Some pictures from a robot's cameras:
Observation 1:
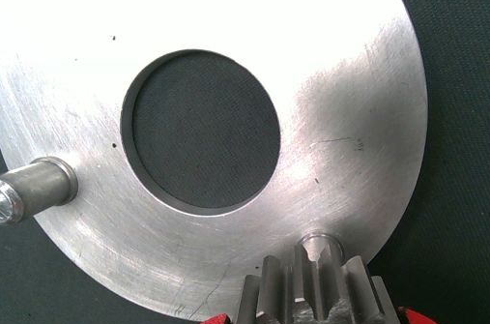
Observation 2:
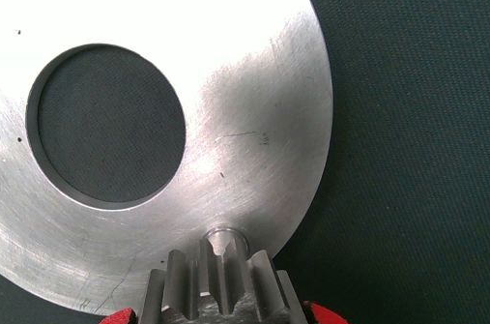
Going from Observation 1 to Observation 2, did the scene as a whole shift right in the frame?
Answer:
No
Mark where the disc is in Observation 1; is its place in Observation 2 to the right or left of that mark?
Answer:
Left
